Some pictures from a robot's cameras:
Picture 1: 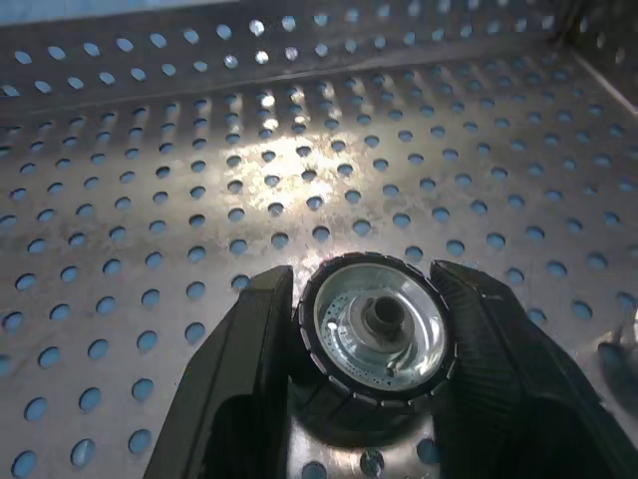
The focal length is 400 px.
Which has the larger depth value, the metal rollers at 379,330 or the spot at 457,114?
the spot at 457,114
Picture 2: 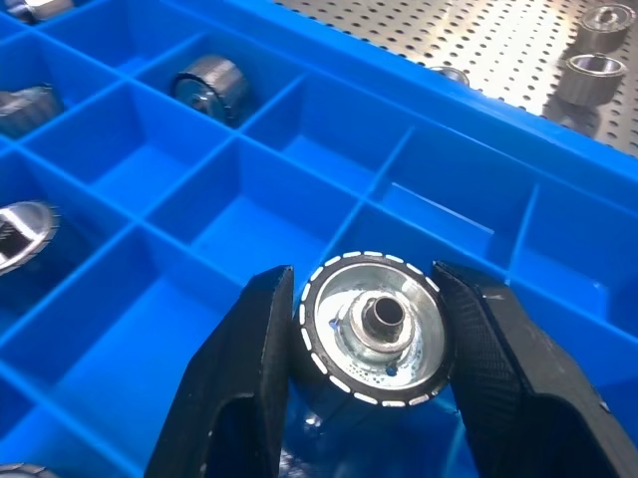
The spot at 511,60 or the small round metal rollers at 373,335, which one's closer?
the small round metal rollers at 373,335
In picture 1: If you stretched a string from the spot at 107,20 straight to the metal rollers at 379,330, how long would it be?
18.3 cm
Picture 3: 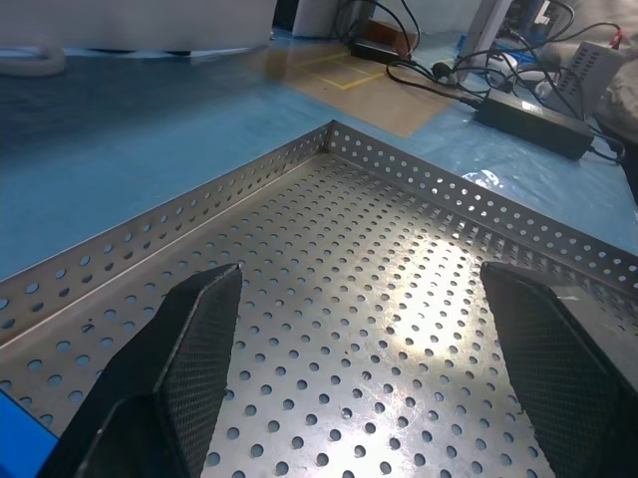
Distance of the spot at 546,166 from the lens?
64.7 cm
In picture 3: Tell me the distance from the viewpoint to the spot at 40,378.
19.1 cm
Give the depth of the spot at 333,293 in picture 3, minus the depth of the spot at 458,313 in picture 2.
20.7 cm
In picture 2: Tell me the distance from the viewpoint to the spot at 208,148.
17.0 cm
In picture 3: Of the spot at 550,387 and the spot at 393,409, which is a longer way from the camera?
the spot at 393,409
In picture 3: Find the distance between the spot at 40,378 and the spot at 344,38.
98.1 cm
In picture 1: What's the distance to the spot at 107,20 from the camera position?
17.4 cm
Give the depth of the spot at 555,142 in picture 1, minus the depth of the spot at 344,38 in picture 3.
-79.7 cm
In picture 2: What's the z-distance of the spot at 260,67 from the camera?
18.9 cm
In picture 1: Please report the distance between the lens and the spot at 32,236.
15.2 cm
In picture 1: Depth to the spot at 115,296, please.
13.3 cm
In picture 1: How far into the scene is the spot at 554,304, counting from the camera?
12.2 cm
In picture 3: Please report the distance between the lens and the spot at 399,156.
44.6 cm
